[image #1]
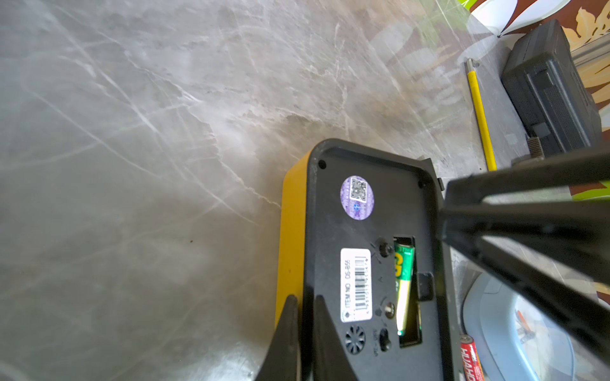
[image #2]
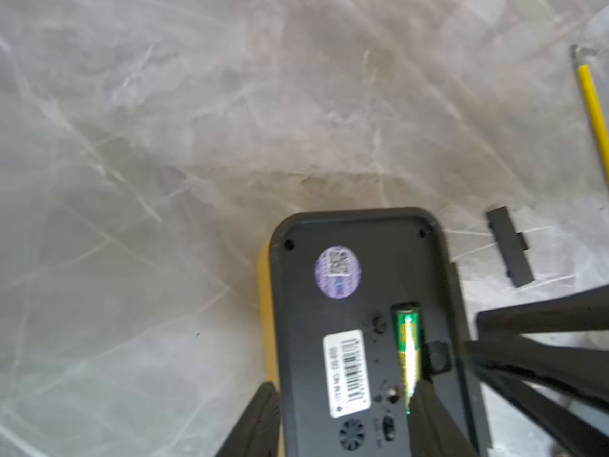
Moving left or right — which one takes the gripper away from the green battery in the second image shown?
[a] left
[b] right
a
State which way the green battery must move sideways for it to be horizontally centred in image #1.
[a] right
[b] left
b
